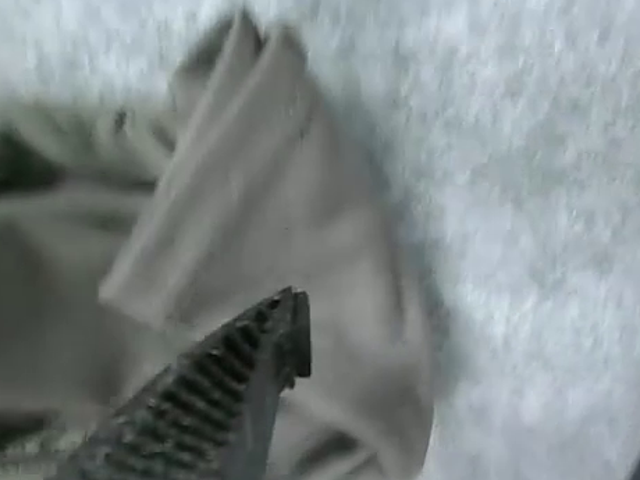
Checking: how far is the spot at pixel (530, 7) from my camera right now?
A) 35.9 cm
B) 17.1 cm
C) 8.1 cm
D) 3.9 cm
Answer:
B
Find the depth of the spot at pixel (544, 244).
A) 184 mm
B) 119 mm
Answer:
A
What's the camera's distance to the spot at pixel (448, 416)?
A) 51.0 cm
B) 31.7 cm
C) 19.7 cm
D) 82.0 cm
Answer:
C
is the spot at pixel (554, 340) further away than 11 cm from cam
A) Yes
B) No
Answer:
A
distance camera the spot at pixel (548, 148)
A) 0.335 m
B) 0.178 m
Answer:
B
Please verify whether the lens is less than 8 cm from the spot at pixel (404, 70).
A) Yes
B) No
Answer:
B
